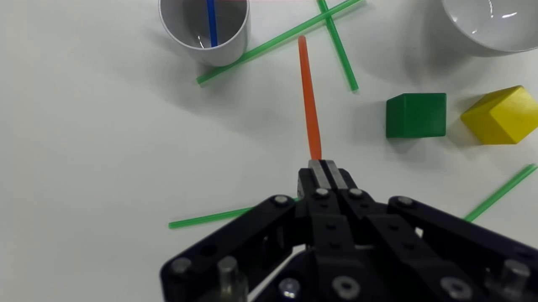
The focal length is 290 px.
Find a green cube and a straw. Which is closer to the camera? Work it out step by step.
Green cube: at (420, 115), depth ≈ 32.7 cm
Straw: at (309, 96), depth ≈ 37.8 cm
Compare the depths: 32.7 < 37.8
Answer: green cube
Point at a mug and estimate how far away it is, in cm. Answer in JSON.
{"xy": [229, 55], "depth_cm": 32.3}
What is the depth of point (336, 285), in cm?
6.9
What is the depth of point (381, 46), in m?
0.377
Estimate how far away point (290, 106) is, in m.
0.382
